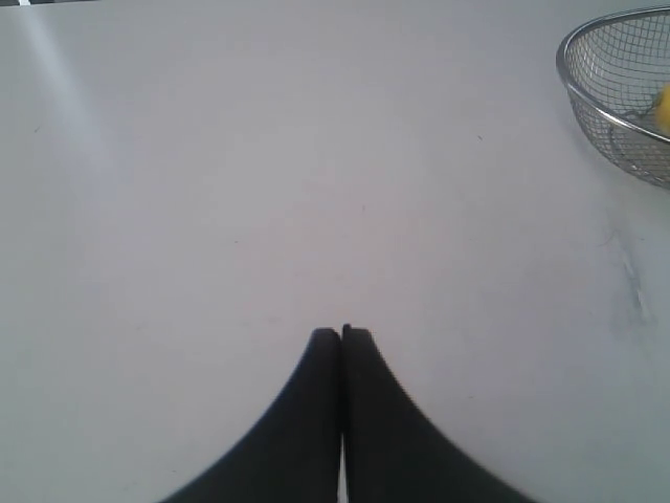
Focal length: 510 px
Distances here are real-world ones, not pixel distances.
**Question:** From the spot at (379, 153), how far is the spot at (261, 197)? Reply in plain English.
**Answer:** The distance is about 0.096 m.

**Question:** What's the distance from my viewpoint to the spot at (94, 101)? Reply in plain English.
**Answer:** 0.461 m, roughly.

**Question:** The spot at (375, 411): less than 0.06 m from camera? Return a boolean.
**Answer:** False

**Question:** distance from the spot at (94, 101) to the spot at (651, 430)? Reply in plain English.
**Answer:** 0.466 m or so.

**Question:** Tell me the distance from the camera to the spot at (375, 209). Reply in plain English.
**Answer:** Depth: 0.337 m.

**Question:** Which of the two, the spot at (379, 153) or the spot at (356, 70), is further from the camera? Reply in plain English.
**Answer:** The spot at (356, 70) is farther.

